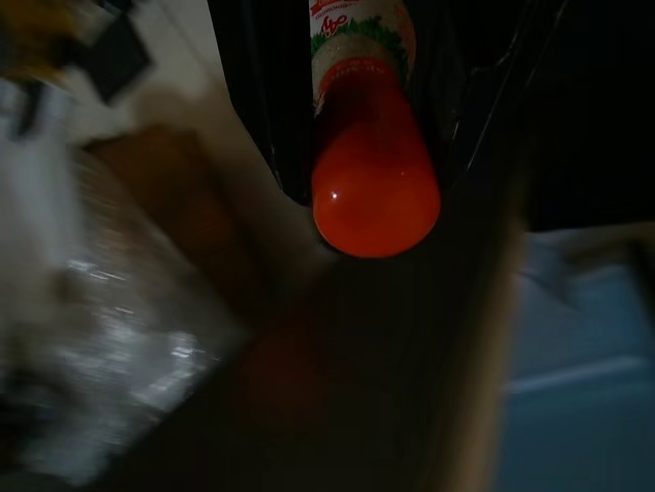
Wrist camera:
Looking at this photo, what's the depth of pixel (87,370) in m? A rough figure will do. Return JSON.
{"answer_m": 0.61}
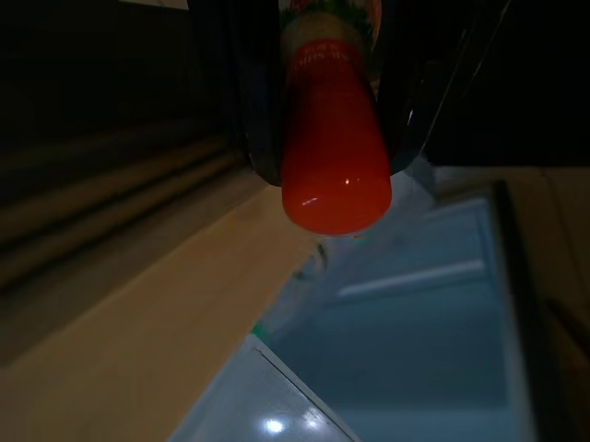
Looking at this photo, what's the depth of pixel (291,42) in m? A rough figure will do. Return JSON.
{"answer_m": 0.09}
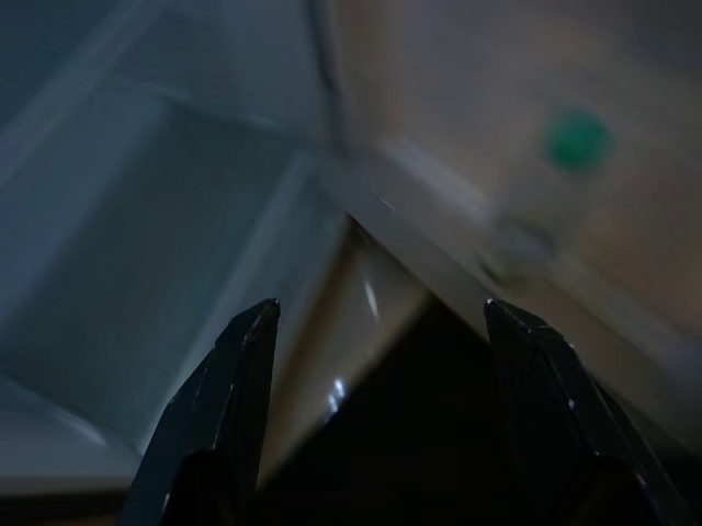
Looking at this photo, what's the depth of pixel (341,374) in m? A rough figure will do. Return JSON.
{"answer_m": 0.72}
